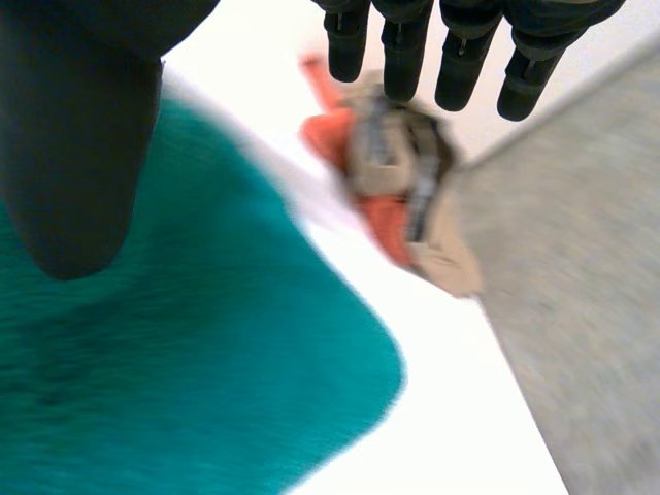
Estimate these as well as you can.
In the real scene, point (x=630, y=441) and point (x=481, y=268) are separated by 35.2 centimeters, point to point.
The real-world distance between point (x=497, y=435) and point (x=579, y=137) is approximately 59.8 centimeters.
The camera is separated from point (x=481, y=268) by 79.8 centimeters.
